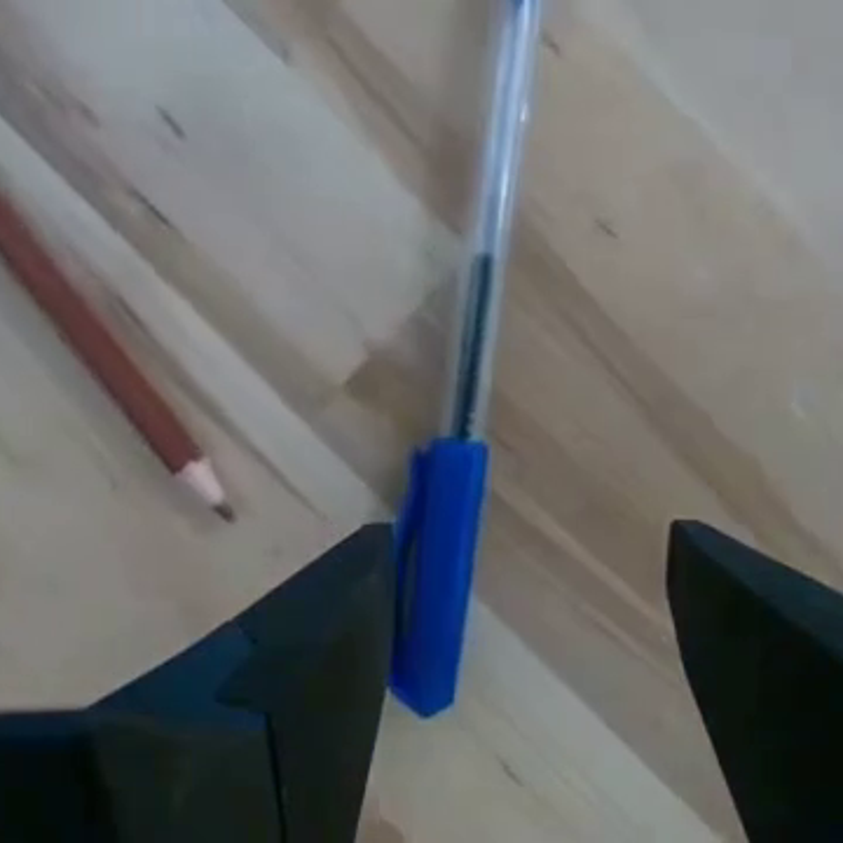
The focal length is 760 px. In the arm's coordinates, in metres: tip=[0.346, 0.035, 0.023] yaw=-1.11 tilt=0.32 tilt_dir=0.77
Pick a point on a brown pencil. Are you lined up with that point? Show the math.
Brown pencil: pixel (10, 235)
Where the gripper would land: (541, 513)
Gap right in the picture ≈ -0.099 m
Gap up in the picture ≈ 0.052 m
Picture right, in the arm's axes = (cos(yaw), sin(yaw)) = (cos(-1.11), sin(-1.11)) = (0.445, -0.896)
Picture up, in the arm's axes = (-sin(yaw), cos(yaw)) = (0.896, 0.445)
Move = gap right × picture right + gap up × picture up = -0.099 × (0.445, -0.896) + 0.052 × (0.896, 0.445) = (0.003, 0.112) m
Target = tip + move = (0.346, 0.035) + (0.003, 0.112) = (0.349, 0.147) m
Length of the move = √(0.003² + 0.112²) = 0.112 m
Lined up (within 0.02 m)? 0.112 ≥ 0.02, so no
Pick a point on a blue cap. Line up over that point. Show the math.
Blue cap: pixel (436, 563)
Where the gripper would land: (541, 513)
Gap right in the picture ≈ -0.018 m
Gap up in the picture ≈ -0.008 m
Picture right, in the arm's axes = (cos(yaw), sin(yaw)) = (cos(-1.11), sin(-1.11)) = (0.445, -0.896)
Picture up, in the arm's axes = (-sin(yaw), cos(yaw)) = (0.896, 0.445)
Move = gap right × picture right + gap up × picture up = -0.018 × (0.445, -0.896) + (-0.008) × (0.896, 0.445) = (-0.015, 0.013) m
Target = tip + move = (0.346, 0.035) + (-0.015, 0.013) = (0.331, 0.048) m
Length of the move = √((-0.015)² + 0.013²) = 0.01985 m
Lined up before moving (within 0.02 m)? 0.01985 < 0.02, so yes
